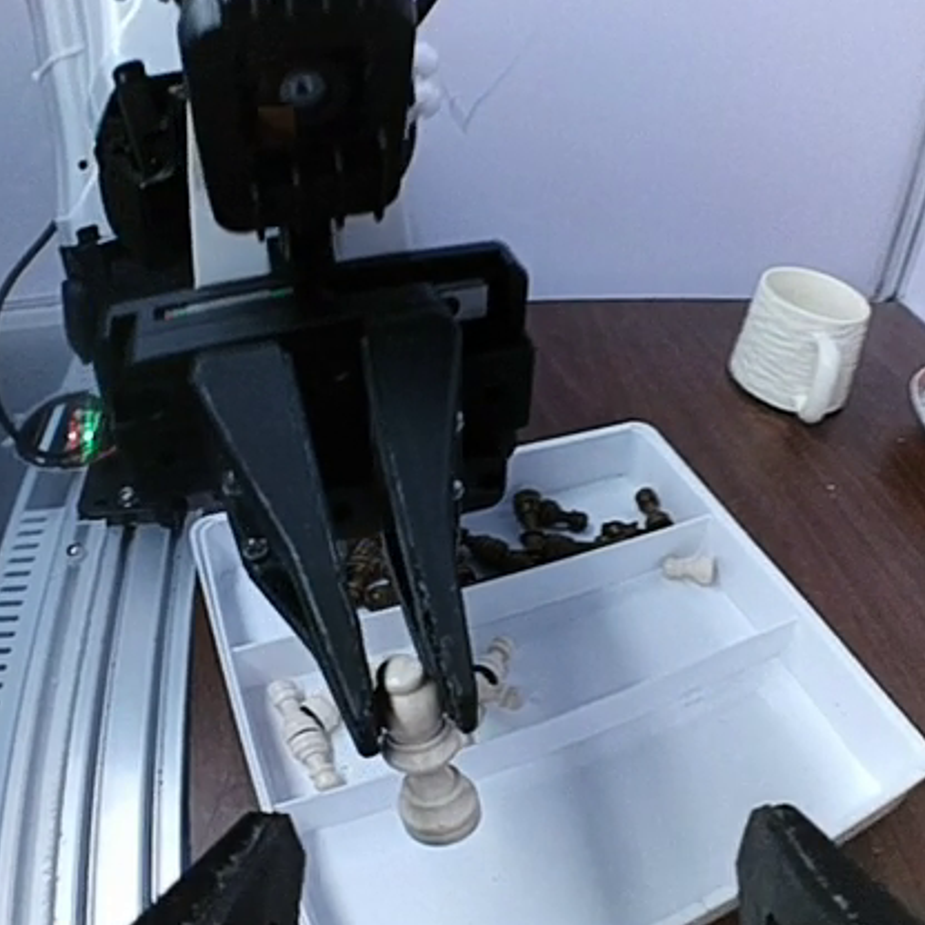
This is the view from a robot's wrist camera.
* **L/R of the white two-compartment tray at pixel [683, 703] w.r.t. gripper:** right
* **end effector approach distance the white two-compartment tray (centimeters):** 20.6
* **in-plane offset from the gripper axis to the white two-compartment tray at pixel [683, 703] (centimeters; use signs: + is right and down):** [8.2, 16.3]
